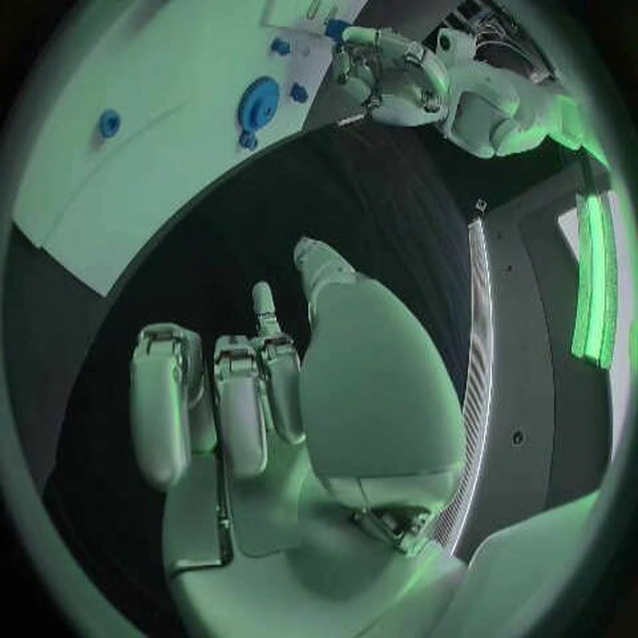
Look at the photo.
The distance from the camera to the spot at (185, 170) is 14.1 cm.
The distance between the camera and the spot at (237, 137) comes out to 17.3 cm.
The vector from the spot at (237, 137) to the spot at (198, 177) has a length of 6.4 cm.
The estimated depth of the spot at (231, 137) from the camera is 16.5 cm.
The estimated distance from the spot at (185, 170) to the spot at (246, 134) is 8.6 cm.
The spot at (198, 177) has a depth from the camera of 16.7 cm.
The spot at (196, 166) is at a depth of 15.1 cm.
